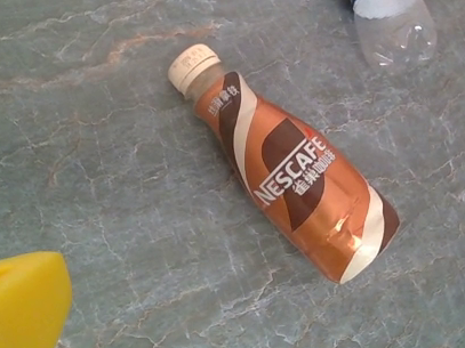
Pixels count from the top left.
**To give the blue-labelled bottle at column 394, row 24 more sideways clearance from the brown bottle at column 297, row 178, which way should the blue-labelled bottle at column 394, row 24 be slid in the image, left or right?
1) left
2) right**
2) right

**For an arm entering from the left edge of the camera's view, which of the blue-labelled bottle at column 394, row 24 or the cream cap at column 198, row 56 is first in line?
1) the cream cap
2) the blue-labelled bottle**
1) the cream cap

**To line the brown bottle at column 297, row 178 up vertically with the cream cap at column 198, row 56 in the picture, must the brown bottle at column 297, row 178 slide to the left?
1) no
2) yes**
2) yes

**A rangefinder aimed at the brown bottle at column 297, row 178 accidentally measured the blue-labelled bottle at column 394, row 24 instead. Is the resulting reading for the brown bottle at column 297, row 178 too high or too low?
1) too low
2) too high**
2) too high

